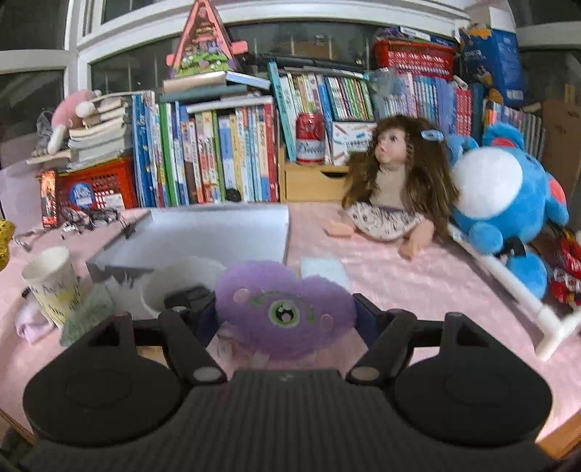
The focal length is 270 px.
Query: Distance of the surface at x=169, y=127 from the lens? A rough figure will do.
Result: Approximately 0.58 metres.
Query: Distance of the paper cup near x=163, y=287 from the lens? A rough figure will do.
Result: Approximately 0.22 metres.
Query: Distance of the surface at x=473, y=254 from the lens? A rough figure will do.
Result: Approximately 0.34 metres.
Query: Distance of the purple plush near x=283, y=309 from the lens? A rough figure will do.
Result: Approximately 0.12 metres.
